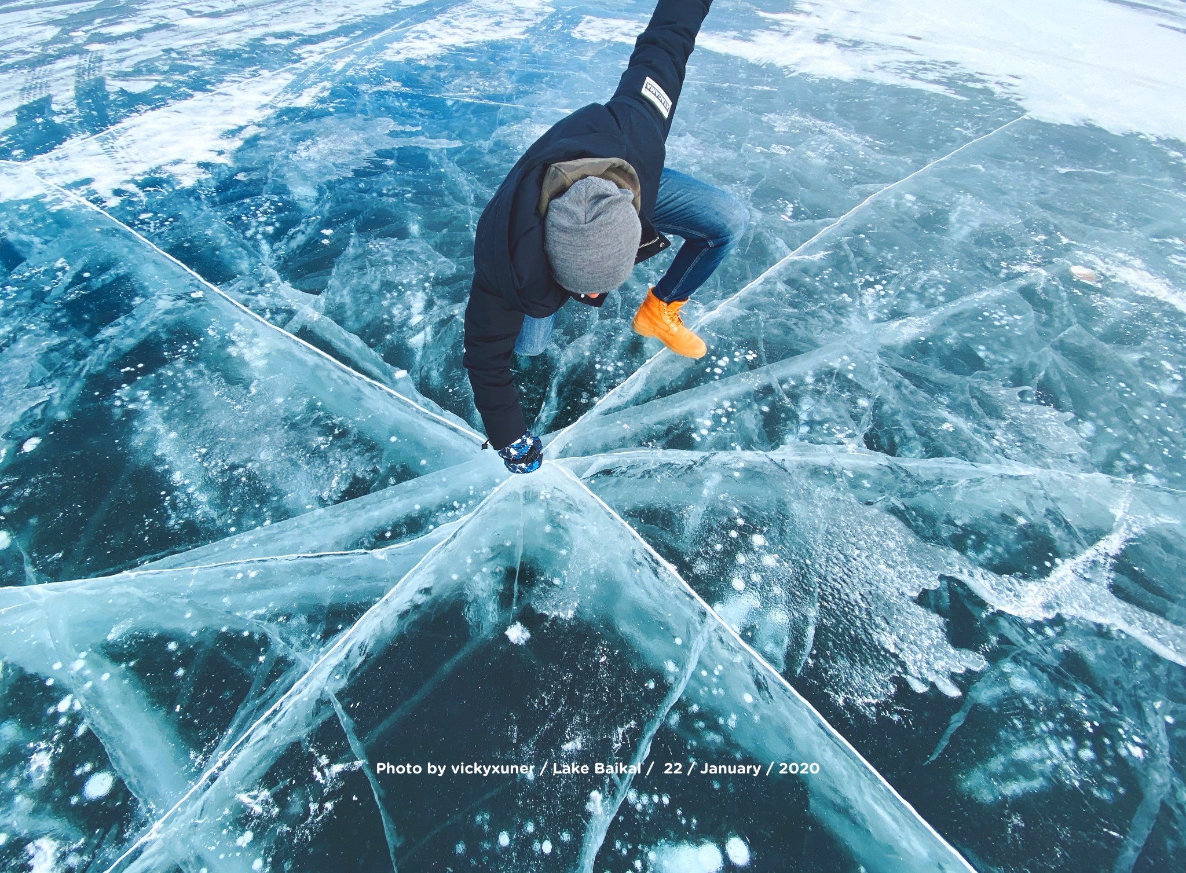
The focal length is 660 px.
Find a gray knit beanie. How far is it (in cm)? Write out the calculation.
Position in the image: (592, 236)
Opposite edges: (586, 293), (598, 177)
Size in the image = √((598 − 586)² + (293 − 177)²) = 117 px
True size ≈ 21.1 cm
Distance from the camera = focal length × true size ÷ size in the image = 660 × 21.1 ÷ 117 = 119.0 cm
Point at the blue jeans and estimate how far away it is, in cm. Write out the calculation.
Position in the image: (693, 256)
Opposite edges: (517, 354), (738, 200)
Size in the image = √((738 − 517)² + (354 − 200)²) = 269 px
True size ≈ 75.6 cm
Distance from the camera = focal length × true size ÷ size in the image = 660 × 75.6 ÷ 269 = 185.5 cm
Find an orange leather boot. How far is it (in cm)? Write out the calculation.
Position in the image: (667, 326)
Opposite edges: (641, 305), (702, 356)
Size in the image = √((702 − 641)² + (356 − 305)²) = 80 px
True size ≈ 24.2 cm
Distance from the camera = focal length × true size ÷ size in the image = 660 × 24.2 ÷ 80 = 199.7 cm
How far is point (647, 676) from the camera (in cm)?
139.3
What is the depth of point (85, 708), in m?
1.327
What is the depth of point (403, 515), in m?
1.631
